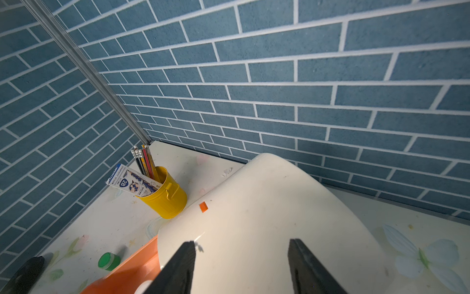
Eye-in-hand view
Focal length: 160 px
How far ahead, along the approach direction, is the white round-topped chest at [267, 203] from the gripper fingers (cm)? Roughly is fine.
7

